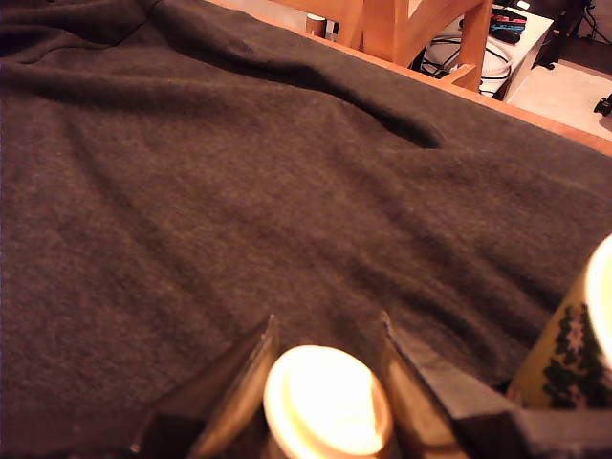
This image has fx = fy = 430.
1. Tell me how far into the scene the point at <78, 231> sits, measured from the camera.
Around 0.190 metres.
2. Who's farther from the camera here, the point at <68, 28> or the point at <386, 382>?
It would be the point at <68, 28>.
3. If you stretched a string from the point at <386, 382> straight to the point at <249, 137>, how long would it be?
roughly 0.172 metres
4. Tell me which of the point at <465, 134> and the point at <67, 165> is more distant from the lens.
Farther: the point at <465, 134>
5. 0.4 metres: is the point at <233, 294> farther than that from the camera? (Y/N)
N
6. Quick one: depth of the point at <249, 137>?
Roughly 0.250 metres from the viewpoint.
